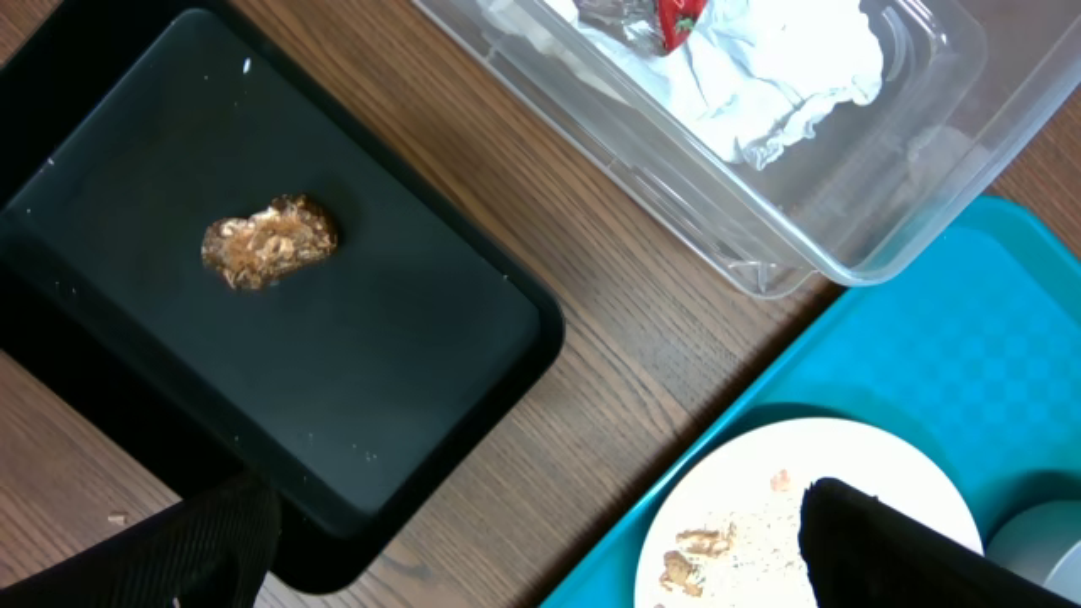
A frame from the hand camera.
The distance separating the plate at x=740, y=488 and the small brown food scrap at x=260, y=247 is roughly 28 cm.
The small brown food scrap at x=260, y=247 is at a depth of 27 cm.
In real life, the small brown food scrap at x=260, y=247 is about 6 cm long.
